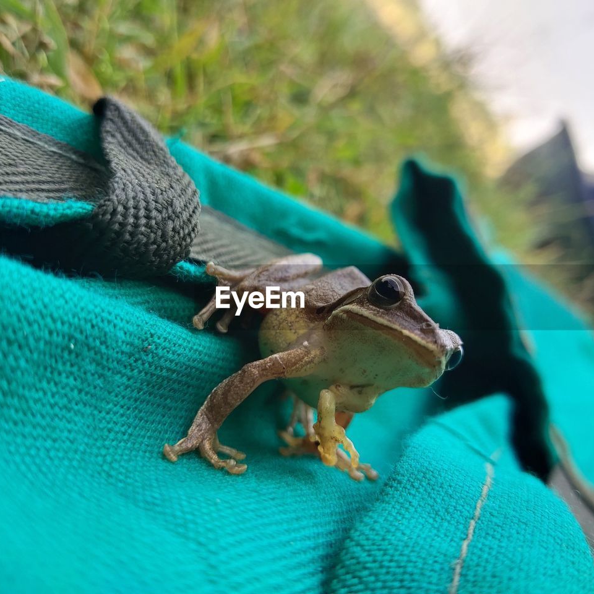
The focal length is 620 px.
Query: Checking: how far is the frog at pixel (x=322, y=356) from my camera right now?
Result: Roughly 3 inches
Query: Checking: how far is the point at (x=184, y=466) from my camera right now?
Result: Roughly 3 inches
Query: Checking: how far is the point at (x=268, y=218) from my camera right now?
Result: Roughly 5 inches
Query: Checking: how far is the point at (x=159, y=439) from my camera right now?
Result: Roughly 3 inches
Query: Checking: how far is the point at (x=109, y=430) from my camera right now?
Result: Roughly 3 inches
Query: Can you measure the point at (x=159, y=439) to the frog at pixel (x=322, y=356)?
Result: Roughly 1 inch
